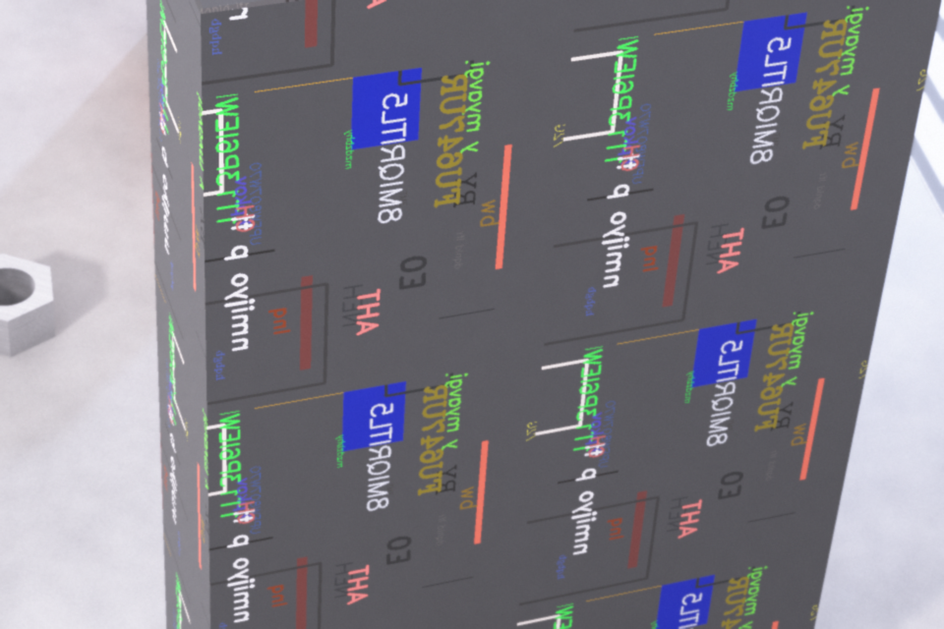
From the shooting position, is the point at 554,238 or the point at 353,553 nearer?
the point at 554,238

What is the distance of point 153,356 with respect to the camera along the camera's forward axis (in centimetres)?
91.1

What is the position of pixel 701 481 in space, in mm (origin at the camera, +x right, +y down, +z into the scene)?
(64, 46, 724)

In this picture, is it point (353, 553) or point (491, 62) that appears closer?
point (491, 62)

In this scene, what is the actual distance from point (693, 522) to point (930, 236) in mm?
290

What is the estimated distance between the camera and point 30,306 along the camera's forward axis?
0.90m

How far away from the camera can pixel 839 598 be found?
0.84m

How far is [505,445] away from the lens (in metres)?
0.69

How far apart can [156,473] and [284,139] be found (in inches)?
11.34

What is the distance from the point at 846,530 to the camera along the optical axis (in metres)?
0.86

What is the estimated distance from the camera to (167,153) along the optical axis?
64.1 centimetres

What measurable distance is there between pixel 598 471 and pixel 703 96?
123 mm

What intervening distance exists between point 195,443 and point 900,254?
1.269 ft

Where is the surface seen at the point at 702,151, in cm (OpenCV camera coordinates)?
(5.7, -4.0, 64.5)

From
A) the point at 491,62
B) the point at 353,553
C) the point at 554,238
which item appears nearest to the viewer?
the point at 491,62

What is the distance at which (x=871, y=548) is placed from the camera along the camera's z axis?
0.86m

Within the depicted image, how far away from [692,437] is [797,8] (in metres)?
0.14

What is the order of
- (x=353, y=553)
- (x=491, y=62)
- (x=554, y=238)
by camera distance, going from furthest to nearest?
(x=353, y=553) → (x=554, y=238) → (x=491, y=62)

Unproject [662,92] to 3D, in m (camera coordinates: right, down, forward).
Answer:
(0.046, -0.054, 0.629)

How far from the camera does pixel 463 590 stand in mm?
722

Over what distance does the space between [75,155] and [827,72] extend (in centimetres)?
42.8

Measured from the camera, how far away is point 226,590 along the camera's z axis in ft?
2.27

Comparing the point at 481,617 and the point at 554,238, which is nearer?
the point at 554,238
